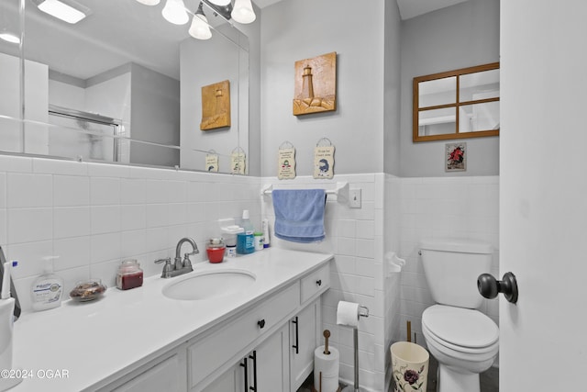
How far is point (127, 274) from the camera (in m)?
1.030
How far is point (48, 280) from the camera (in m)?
0.840
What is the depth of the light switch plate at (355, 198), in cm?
155.8
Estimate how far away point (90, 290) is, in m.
0.904
